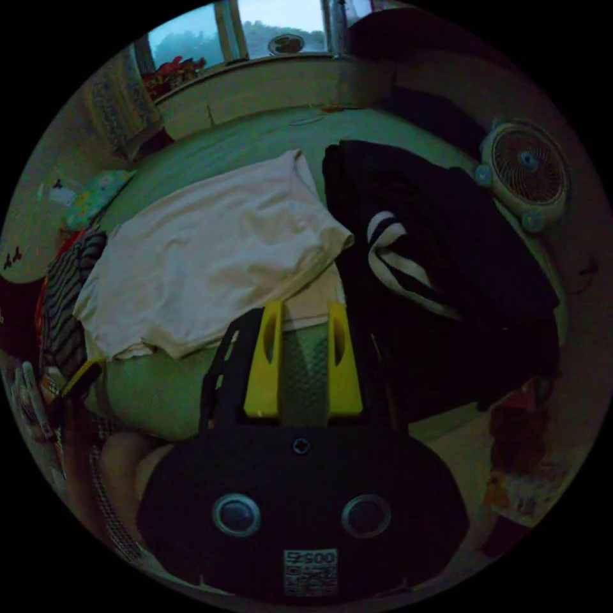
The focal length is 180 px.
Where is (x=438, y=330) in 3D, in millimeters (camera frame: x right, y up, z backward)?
(116, -17, -135)

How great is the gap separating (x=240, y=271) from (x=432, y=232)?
192 millimetres

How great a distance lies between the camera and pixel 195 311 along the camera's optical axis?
18.7cm

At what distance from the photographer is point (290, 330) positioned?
0.553ft

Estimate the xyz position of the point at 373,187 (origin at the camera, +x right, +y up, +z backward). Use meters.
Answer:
(0.062, 0.118, -0.141)

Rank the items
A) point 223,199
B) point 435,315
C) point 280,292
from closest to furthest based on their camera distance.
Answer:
point 435,315
point 280,292
point 223,199

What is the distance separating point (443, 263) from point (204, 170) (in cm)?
57.8

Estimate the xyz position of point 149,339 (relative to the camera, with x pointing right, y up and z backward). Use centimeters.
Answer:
(-19.8, -3.5, -17.0)

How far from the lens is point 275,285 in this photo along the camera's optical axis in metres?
0.181

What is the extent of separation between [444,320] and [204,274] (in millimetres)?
271

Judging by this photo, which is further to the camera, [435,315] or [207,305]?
[207,305]

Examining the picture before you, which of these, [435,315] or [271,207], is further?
[271,207]

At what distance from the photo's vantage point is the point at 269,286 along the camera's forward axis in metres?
0.182

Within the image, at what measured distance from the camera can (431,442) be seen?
16.3cm

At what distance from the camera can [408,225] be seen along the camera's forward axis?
0.121 meters

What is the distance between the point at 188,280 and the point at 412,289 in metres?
0.260

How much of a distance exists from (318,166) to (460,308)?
0.343 meters

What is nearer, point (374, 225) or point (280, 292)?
point (374, 225)

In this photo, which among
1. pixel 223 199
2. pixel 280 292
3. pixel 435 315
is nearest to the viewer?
pixel 435 315

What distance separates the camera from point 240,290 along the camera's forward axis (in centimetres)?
18.7

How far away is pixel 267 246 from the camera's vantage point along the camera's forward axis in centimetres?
20.0

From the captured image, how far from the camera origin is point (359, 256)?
0.521ft

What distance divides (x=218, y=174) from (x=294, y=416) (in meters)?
0.502
